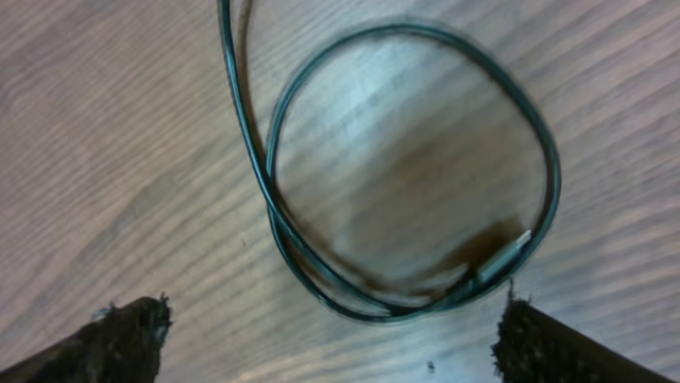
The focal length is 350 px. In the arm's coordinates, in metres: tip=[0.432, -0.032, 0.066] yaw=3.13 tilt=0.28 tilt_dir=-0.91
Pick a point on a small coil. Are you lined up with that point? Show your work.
Small coil: pixel (553, 169)
Going straight down, the gripper lands at: (364, 230)
Error right in the picture ≈ 0.079 m
Error up in the picture ≈ 0.032 m
Picture right, in the arm's axes = (cos(yaw), sin(yaw)) = (cos(3.13), sin(3.13)) = (-1.000, 0.012)
Picture up, in the arm's axes = (-sin(yaw), cos(yaw)) = (-0.012, -1.000)
Move = error right × picture right + error up × picture up = 0.079 × (-1.000, 0.012) + 0.032 × (-0.012, -1.000) = (-0.079, -0.031) m
New position = tip + move = (0.432, -0.032) + (-0.079, -0.031) = (0.353, -0.063) m
Length of the move = √((-0.079)² + (-0.031)²) = 0.085 m
Lined up (within 0.02 m)? 0.085 ≥ 0.02, so no
